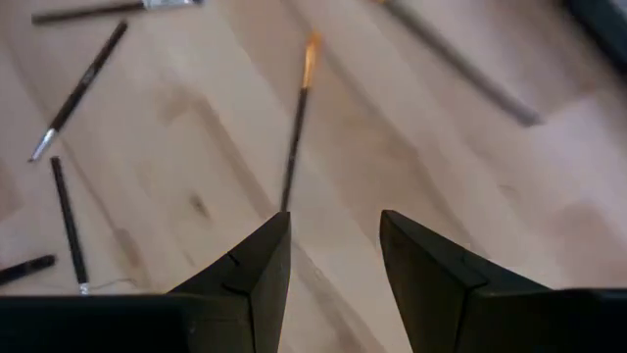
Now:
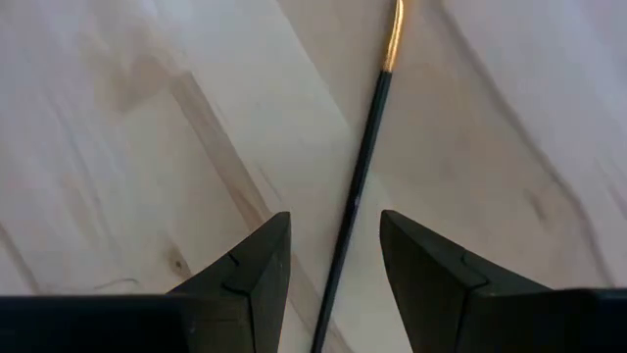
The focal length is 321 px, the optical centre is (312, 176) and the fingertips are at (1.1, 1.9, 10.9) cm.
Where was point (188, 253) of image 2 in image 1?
[204, 198]
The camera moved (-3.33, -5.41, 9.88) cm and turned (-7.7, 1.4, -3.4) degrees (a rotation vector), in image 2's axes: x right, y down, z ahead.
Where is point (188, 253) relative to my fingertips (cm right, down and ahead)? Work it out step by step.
Match in image 1: (204, 198)
Lens distortion: small
Corrected for the turn = (204, 198) rotated by (7.7, -1.4, 3.4) degrees = (195, 148)
Disparity in y = 148 − 253 = -105 px
Pixels from centre = 148 − 176 = -28 px
Depth = (focal length × move down − pixels from centre × move ahead) ÷ disparity = (321 × (-5.41) − (-28) × 9.88) ÷ (-105) = (-1736.61 − (-276.64)) ÷ (-105) = -1459.97 ÷ (-105) = 13.9 cm
Right of the camera = (x − centre x) × depth ÷ focal length = (188 − 312) × 13.9 ÷ 321 = -5.4 cm
Down from the camera = (y − centre y) × depth ÷ focal length = (253 − 176) × 13.9 ÷ 321 = 3.3 cm
From the fingertips = (right, down, depth) − fingertips = (-5.4, 3.3, 13.9) − (1.1, 1.9, 10.9) = (-6.5, 1.4, 3.0) cm
If I closed now, would that point be between the fingertips? no
